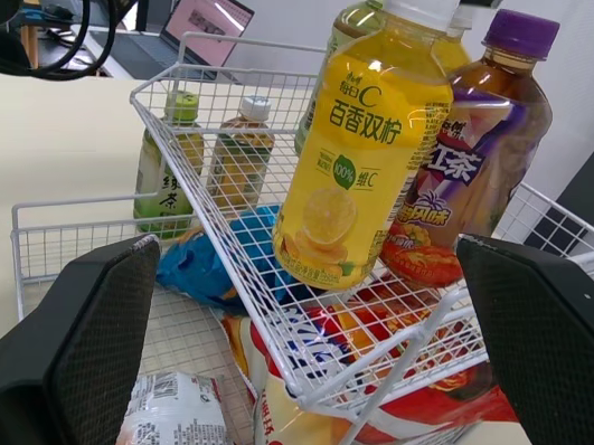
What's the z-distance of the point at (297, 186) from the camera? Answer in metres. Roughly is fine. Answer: 0.21 metres or so.
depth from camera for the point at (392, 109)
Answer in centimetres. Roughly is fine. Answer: The depth is 17 centimetres.
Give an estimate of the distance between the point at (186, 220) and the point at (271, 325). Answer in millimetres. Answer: Around 272 millimetres, point to point.
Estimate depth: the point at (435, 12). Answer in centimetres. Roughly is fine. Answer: It's 17 centimetres away.
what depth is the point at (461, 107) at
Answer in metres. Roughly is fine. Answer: Somewhere near 0.22 metres.
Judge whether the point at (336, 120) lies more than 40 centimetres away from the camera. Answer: No.
